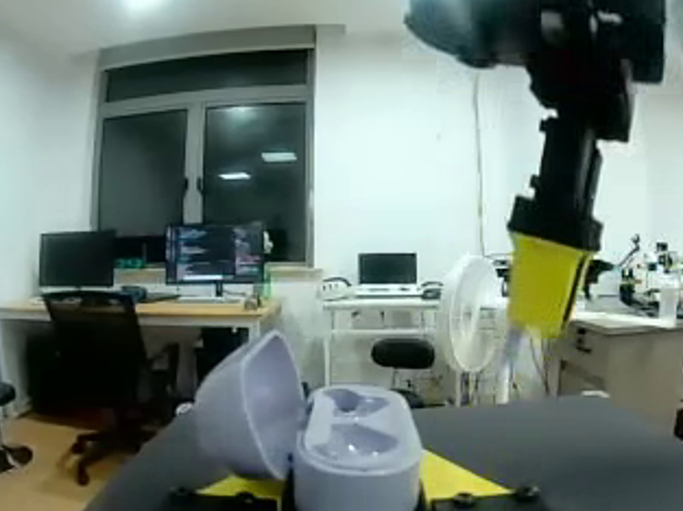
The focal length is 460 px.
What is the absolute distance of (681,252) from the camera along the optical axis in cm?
269.7

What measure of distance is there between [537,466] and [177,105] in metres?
3.18

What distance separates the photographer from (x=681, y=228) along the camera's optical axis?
8.863 feet

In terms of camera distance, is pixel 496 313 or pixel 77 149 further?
pixel 77 149

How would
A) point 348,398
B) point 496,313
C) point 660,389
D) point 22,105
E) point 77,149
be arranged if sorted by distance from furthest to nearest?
1. point 77,149
2. point 22,105
3. point 660,389
4. point 496,313
5. point 348,398

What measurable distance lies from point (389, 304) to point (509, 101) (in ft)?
5.36

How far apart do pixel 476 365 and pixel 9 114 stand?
2.91 m

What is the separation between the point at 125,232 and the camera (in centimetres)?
301.6

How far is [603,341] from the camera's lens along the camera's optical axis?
4.482 feet

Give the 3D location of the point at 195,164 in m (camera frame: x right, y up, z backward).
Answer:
(-1.000, 0.626, -2.998)

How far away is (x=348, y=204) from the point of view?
9.397 ft

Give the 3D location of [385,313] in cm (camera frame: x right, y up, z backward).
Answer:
(23.0, -30.5, -240.6)

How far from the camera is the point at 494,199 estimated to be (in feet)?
9.24

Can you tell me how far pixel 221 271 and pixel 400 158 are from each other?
1304 millimetres

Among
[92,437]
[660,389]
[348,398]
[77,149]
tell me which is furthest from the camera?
[77,149]

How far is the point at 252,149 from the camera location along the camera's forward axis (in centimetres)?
299.5

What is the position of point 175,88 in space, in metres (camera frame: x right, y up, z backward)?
(-1.189, 1.206, -2.998)

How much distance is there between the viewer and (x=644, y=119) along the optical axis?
2.71 meters

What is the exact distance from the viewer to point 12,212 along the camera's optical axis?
7.616 feet

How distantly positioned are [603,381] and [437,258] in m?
1.58

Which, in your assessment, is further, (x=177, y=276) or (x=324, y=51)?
(x=324, y=51)

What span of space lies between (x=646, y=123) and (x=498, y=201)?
1.37m

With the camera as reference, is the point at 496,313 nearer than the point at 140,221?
Yes
